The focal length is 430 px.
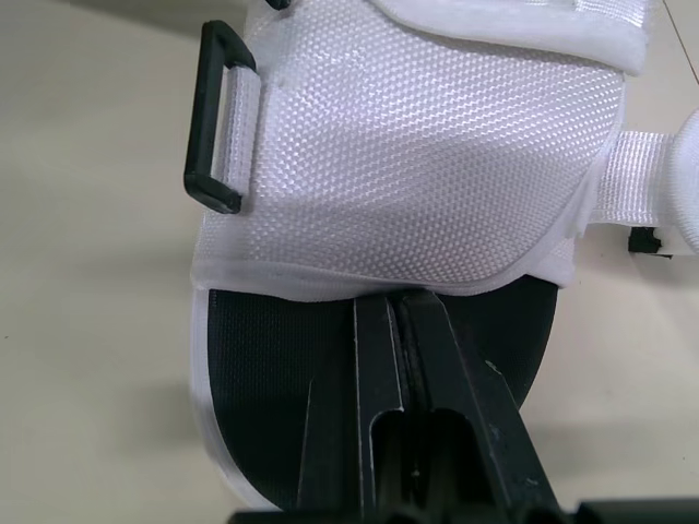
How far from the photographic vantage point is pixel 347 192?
83 mm

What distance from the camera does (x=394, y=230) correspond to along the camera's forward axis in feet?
0.282

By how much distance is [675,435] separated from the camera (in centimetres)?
14.5

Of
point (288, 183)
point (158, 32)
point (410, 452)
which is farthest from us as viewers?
point (158, 32)

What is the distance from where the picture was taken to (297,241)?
8.4 cm

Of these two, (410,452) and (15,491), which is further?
(15,491)

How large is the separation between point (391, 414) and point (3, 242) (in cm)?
10.1

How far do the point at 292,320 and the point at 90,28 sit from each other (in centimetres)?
10.9

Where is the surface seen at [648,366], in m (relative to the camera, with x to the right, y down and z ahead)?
(0.106, 0.036, 0.150)

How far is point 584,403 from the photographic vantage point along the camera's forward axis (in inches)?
5.33

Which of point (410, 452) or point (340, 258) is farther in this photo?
point (340, 258)

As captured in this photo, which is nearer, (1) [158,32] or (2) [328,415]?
(2) [328,415]

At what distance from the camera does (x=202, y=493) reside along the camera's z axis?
9.5cm

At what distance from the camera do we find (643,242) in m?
0.162

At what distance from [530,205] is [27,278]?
0.117 metres

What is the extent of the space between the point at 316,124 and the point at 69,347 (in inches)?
3.00

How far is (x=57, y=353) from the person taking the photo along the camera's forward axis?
9.7 cm

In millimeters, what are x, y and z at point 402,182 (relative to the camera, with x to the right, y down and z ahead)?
(10, -16, 84)

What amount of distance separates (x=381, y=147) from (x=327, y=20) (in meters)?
0.027

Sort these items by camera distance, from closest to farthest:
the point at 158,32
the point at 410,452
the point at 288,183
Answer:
1. the point at 410,452
2. the point at 288,183
3. the point at 158,32

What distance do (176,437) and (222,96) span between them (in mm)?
75

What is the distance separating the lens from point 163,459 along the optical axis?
0.095m

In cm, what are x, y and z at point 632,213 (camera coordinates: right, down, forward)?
(6.5, -1.2, 9.8)
